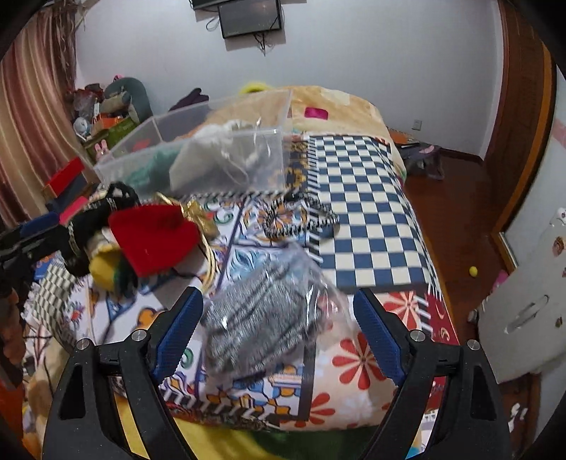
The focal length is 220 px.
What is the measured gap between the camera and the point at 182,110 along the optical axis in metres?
0.30

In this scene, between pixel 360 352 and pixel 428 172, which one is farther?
pixel 428 172

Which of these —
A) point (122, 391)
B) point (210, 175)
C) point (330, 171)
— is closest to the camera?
point (122, 391)

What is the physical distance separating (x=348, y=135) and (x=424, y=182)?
131.1 centimetres

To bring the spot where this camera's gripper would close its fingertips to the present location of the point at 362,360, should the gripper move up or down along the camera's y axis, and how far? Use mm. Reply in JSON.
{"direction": "down", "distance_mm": 44}

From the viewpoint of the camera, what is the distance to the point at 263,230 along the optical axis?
19.7 cm

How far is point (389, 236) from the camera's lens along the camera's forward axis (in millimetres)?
173

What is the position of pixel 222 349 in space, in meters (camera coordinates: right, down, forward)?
(-0.030, 0.064, 0.108)

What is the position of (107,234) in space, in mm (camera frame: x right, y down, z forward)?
(-144, -1, 146)

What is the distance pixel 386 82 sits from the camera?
1.16m

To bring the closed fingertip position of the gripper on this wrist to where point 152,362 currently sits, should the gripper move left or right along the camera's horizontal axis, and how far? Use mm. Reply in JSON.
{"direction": "left", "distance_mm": 44}

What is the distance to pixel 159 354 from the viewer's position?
0.06 meters

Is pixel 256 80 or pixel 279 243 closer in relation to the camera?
pixel 279 243

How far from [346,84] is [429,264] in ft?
5.19

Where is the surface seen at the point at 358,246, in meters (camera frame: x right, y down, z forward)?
(0.067, 0.010, 0.172)

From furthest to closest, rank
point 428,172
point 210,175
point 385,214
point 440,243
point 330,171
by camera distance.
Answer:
1. point 428,172
2. point 440,243
3. point 330,171
4. point 210,175
5. point 385,214

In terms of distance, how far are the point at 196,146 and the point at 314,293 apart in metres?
0.17

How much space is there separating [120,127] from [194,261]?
67.46 inches

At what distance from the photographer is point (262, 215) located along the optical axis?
0.684 ft

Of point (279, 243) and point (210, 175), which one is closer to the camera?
point (279, 243)

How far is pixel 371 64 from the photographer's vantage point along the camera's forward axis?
108.2 centimetres

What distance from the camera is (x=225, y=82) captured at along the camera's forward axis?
129.9 centimetres

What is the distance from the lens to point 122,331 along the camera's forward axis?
0.465ft

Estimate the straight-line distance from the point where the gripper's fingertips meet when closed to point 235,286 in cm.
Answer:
2.7

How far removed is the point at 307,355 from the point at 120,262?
167mm

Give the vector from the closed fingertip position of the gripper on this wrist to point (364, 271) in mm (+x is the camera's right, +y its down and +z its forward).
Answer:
(66, -9, 28)

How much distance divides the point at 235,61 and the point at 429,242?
5.524 feet
